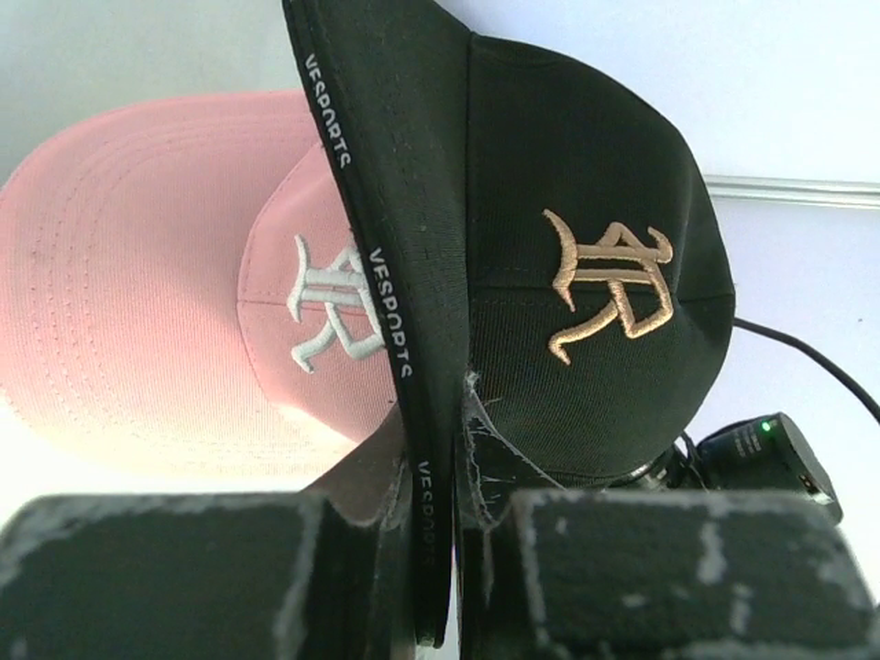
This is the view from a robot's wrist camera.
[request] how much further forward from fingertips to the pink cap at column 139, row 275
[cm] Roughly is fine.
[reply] ~3 centimeters
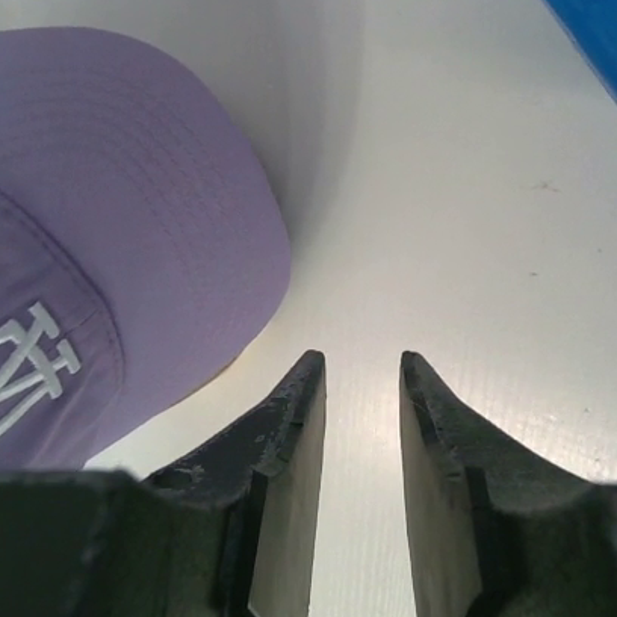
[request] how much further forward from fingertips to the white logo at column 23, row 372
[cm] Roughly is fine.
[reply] ~1 centimeter
